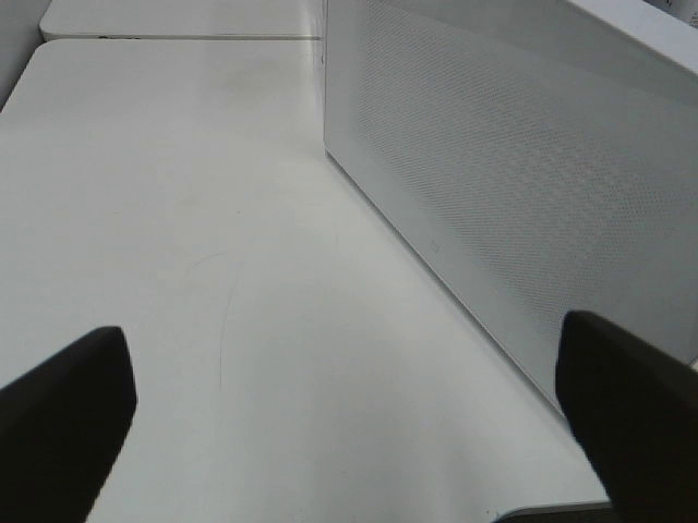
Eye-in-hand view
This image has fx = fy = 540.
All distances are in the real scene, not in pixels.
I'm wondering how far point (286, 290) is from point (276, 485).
Roughly 0.15 metres.
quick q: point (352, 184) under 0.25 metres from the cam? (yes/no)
No.
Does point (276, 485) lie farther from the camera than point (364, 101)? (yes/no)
No.
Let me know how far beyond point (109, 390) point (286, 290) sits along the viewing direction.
Roughly 0.33 metres.
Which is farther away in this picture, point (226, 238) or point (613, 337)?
Point (226, 238).
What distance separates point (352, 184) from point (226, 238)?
Roughly 0.13 metres.
